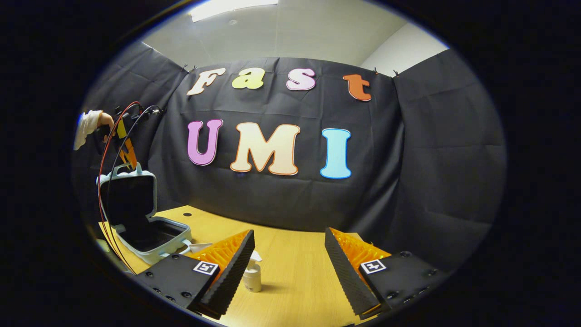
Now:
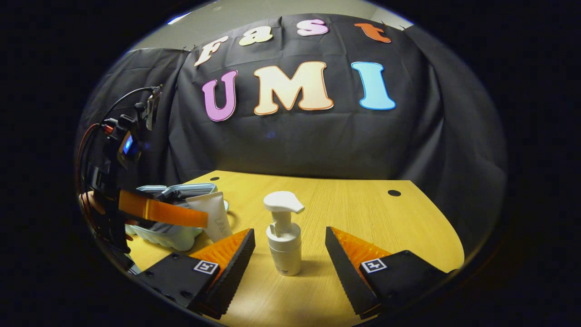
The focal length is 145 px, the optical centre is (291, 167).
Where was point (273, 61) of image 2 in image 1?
[256, 117]
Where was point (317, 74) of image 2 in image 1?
[290, 140]
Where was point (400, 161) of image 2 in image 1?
[349, 218]
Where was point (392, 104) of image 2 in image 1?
[348, 173]
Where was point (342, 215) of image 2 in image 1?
[292, 259]
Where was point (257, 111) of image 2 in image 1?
[232, 166]
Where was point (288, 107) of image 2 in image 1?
[259, 168]
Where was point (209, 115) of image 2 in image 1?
[189, 156]
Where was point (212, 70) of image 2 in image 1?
[201, 108]
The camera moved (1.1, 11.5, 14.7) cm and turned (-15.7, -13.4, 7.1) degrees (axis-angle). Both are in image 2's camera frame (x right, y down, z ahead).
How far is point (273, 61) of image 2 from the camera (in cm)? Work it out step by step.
Match in image 1: (256, 117)
Lens distortion: too large to triangulate
Depth by eye ≈ 58.2 cm
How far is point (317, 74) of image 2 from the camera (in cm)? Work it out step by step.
Match in image 1: (290, 140)
Lens distortion: too large to triangulate
Depth by eye ≈ 55.4 cm
